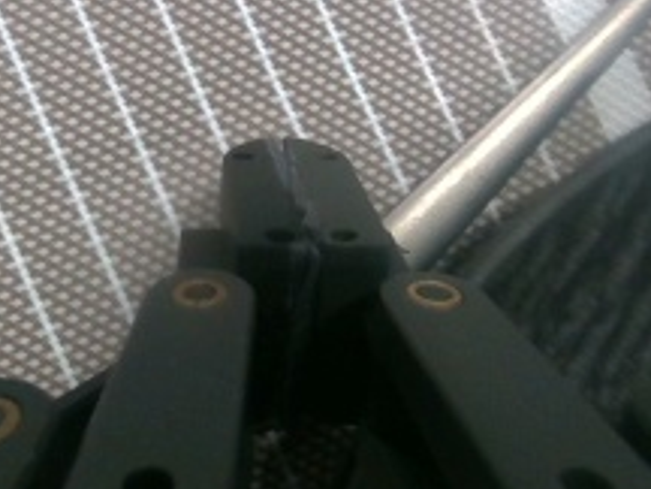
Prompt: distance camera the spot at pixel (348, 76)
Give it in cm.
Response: about 11.2 centimetres

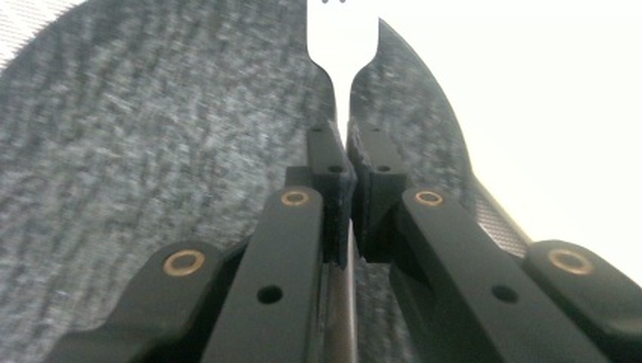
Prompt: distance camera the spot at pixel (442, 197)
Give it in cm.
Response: about 8.1 centimetres

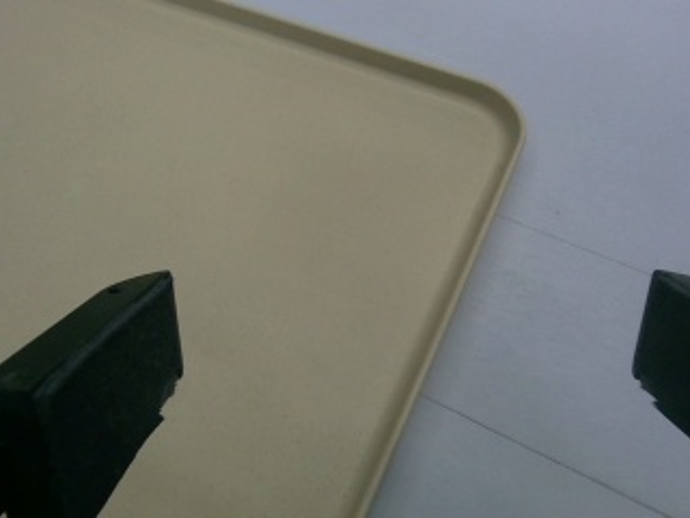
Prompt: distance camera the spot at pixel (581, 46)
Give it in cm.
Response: about 25.8 centimetres

